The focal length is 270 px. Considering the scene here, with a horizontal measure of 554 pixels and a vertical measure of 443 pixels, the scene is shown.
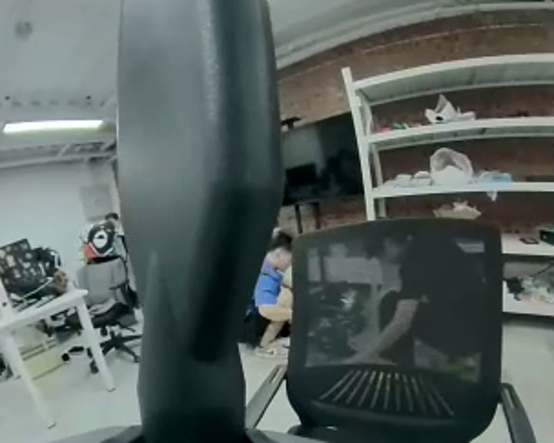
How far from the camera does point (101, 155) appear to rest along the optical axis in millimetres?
4930

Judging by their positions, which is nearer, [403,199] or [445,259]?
[445,259]

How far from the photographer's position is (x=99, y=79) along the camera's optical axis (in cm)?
296.1

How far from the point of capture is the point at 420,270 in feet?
2.111

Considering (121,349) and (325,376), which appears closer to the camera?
(325,376)

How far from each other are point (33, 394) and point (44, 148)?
468.5cm

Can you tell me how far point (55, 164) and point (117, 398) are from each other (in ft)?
16.323

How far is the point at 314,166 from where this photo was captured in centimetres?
287.8

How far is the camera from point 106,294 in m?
2.008

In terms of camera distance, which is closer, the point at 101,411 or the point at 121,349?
the point at 101,411

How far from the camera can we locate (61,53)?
2185 mm

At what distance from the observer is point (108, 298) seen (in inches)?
78.77

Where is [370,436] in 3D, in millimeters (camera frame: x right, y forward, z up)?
(289, 609, -543)

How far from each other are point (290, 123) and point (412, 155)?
4.078ft

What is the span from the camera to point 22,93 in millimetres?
2413

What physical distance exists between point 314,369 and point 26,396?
2432 mm

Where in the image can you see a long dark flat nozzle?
(197, 152)

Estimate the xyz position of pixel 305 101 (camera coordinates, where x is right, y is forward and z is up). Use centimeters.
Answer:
(36.0, 332.6, 139.2)
